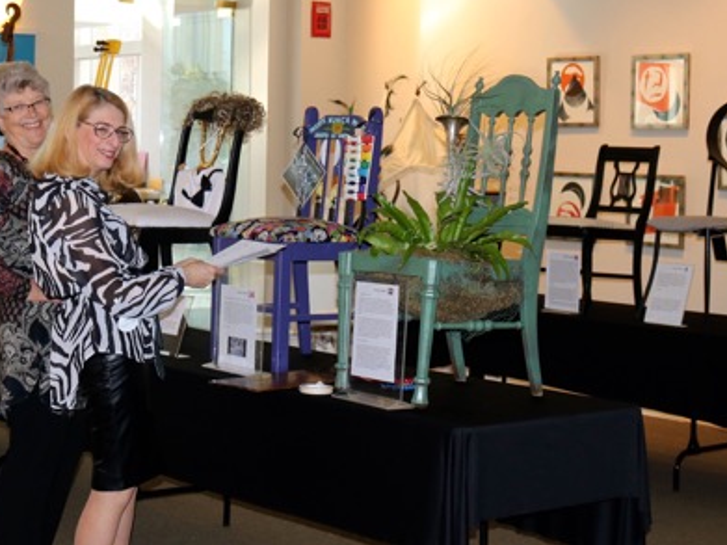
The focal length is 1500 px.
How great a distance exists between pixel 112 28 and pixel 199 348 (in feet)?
27.9

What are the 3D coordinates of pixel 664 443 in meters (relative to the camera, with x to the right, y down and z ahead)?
(1.29, 0.74, 6.38)

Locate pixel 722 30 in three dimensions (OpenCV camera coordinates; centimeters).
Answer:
(170, -114, 704)

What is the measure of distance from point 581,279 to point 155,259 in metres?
1.93

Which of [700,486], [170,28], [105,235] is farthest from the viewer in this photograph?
[170,28]

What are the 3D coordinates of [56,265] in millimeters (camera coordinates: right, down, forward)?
(-644, -15, 3168)

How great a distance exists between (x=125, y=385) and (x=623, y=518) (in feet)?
3.95

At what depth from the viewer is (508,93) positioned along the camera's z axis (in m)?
4.00

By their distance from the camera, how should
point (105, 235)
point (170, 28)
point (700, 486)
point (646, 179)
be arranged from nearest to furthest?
point (105, 235) → point (700, 486) → point (646, 179) → point (170, 28)

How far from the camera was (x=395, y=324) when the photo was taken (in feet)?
11.1

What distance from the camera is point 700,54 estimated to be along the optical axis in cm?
714

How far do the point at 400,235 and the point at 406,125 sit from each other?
4136mm

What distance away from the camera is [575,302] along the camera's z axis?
588 centimetres

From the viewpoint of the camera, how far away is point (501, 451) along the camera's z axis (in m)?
3.25

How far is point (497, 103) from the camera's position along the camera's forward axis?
4030 millimetres

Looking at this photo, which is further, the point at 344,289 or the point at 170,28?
the point at 170,28

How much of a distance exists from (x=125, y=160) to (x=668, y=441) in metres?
3.69

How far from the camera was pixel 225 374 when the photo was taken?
12.9ft

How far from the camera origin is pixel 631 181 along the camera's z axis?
276 inches

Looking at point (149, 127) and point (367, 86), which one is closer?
point (367, 86)

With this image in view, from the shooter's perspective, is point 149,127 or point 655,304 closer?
point 655,304

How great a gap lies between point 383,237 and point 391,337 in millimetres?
295

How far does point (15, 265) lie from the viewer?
3.59m
